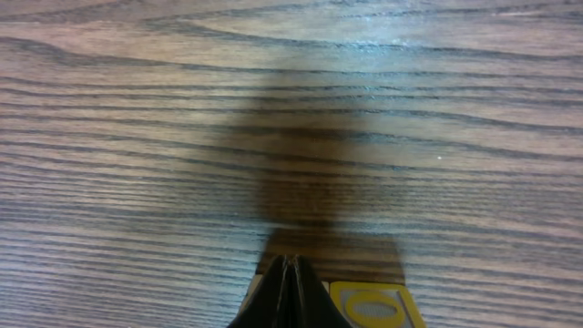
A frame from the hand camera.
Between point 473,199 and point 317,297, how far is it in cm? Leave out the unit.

8

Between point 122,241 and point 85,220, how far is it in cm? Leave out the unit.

2

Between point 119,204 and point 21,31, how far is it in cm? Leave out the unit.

8

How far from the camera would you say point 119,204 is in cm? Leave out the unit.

12

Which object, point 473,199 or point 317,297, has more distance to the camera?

point 473,199

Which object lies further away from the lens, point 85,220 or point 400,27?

point 85,220

